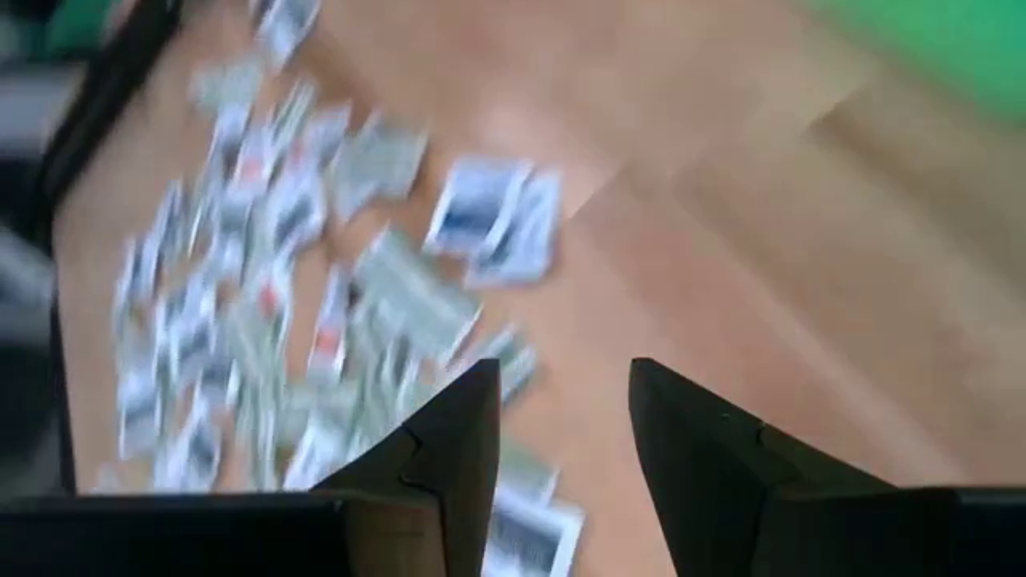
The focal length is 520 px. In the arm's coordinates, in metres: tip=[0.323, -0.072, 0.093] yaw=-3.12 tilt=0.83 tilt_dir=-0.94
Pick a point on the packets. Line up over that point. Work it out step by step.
Packets: at (528, 472)
Going straight down, the gripper lands at: (701, 405)
Offset right in the image ~ -0.076 m
Offset up in the image ~ -0.025 m
Image right, in the arm's axes = (cos(yaw), sin(yaw)) = (cos(-3.12), sin(-3.12)) = (-1.000, -0.022)
Image up, in the arm's axes = (-sin(yaw), cos(yaw)) = (0.022, -1.000)
Move = offset right * image right + offset up * image up = -0.076 * (-1.000, -0.022) + (-0.025) * (0.022, -1.000) = (0.075, 0.027) m
New position = tip + move = (0.323, -0.072) + (0.075, 0.027) = (0.398, -0.045) m
Distance to move = sqrt(0.075**2 + 0.027**2) = 0.080 m
Lined up already (within 0.02 m)? 0.080 >= 0.02, so no
